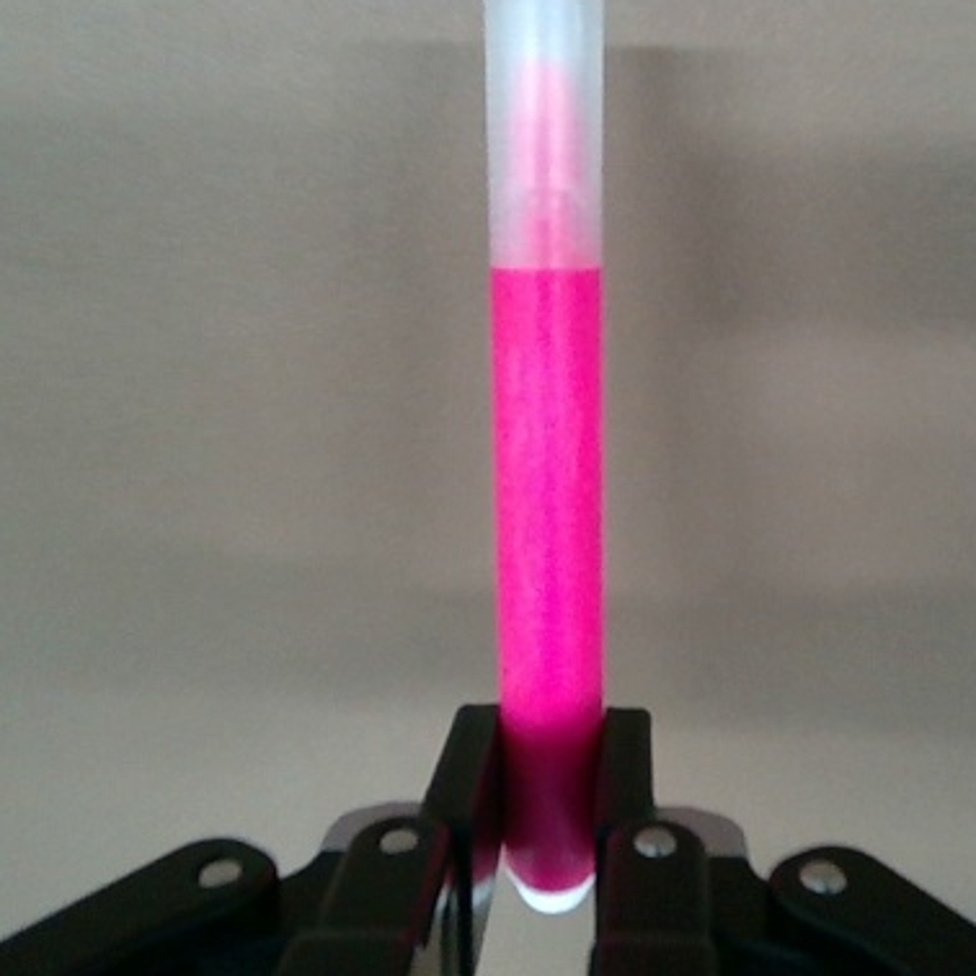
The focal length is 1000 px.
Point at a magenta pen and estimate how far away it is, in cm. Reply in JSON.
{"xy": [546, 29], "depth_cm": 12.2}
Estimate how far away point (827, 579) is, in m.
0.195
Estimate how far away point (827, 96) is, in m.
0.164
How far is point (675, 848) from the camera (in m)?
0.116
